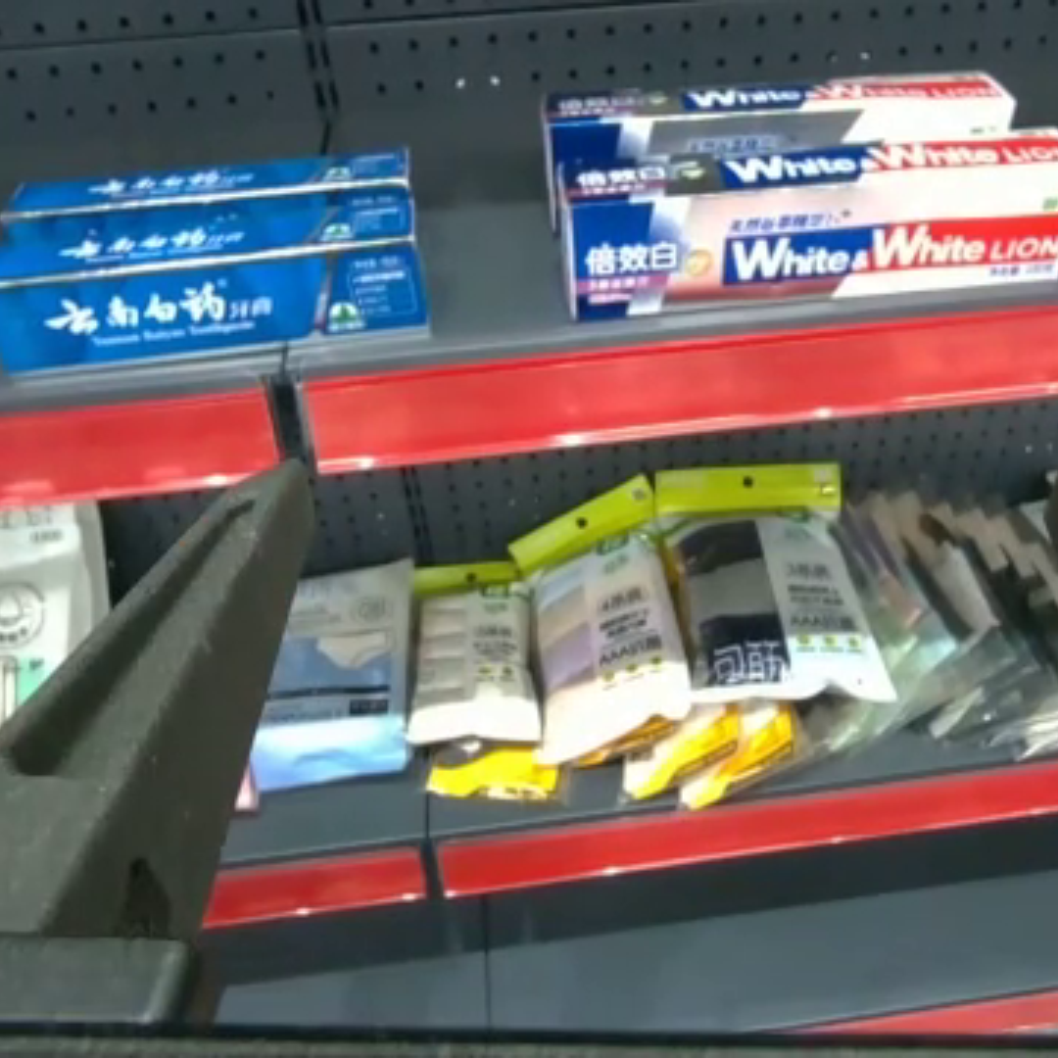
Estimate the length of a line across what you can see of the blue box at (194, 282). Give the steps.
Real size ≈ 6.3 cm
Edges: (188, 206), (201, 353)
Size in the image = √((201 − 188)² + (353 − 206)²) = 148 px
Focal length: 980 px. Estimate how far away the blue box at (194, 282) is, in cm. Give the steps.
Depth = focal length × real size / size in the image = 980 × 6.3 / 148 = 41.7 cm
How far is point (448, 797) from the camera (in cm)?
72.2
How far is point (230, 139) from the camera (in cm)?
59.4
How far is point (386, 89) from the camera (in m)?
0.607
